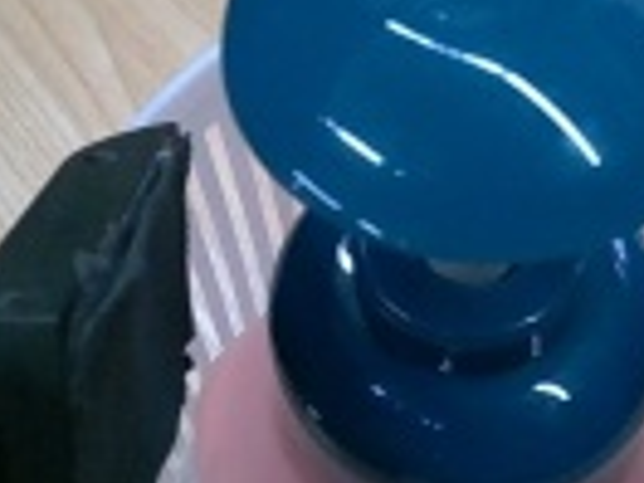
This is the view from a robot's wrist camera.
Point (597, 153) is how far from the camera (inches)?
around 2.4 inches
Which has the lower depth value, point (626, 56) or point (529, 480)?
point (626, 56)
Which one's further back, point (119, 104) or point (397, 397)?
point (119, 104)
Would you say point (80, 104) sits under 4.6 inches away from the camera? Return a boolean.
false
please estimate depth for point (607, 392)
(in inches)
around 3.3 inches
